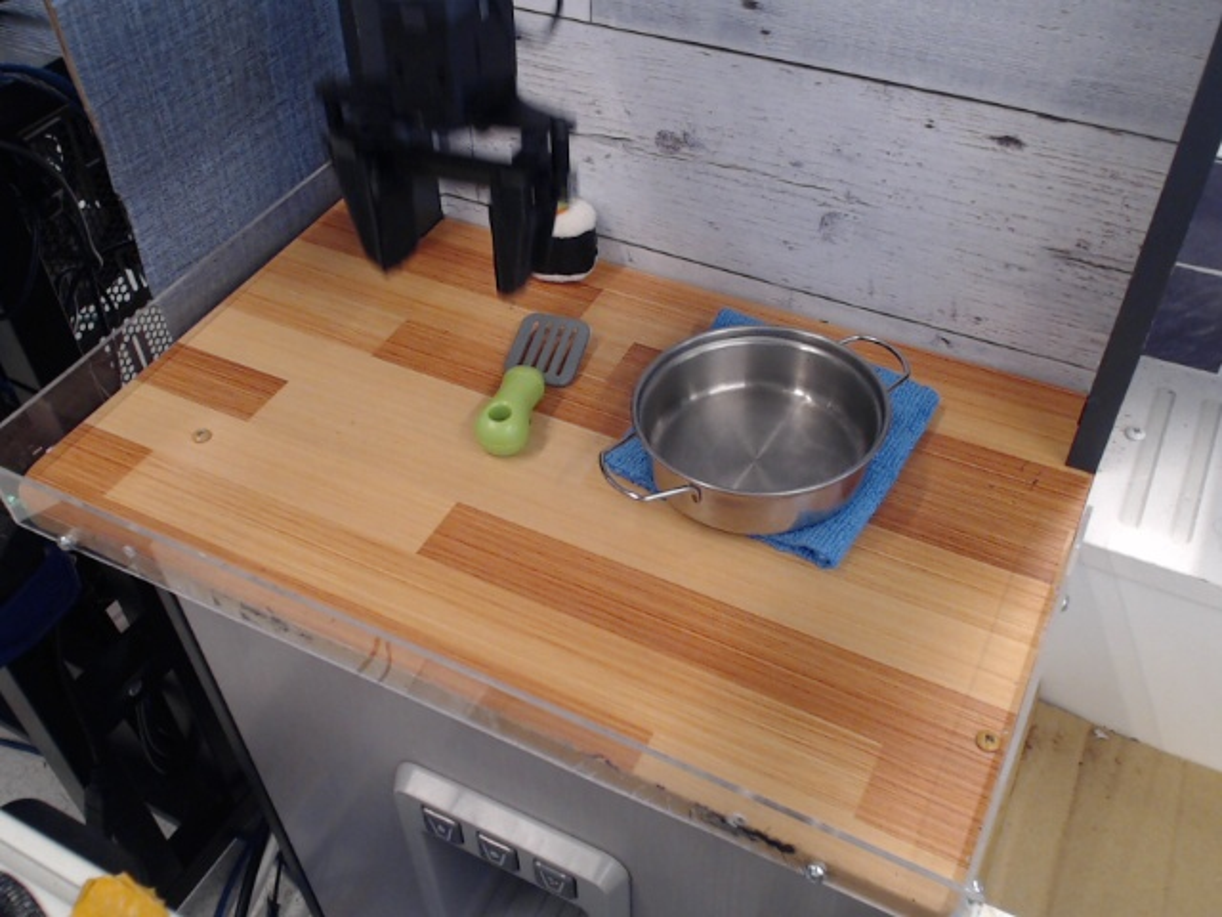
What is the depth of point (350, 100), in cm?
42.2
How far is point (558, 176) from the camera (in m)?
0.410
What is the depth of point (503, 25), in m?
0.415
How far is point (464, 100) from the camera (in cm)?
40.2
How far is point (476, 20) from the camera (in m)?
0.397
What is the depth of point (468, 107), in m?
0.406
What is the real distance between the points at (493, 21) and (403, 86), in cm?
4.0
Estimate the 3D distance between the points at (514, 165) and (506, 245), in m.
0.029
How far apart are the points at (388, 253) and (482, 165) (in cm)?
6.0
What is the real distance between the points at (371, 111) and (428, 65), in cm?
3.4
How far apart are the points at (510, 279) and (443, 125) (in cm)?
6.0
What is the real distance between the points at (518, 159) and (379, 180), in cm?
6.1
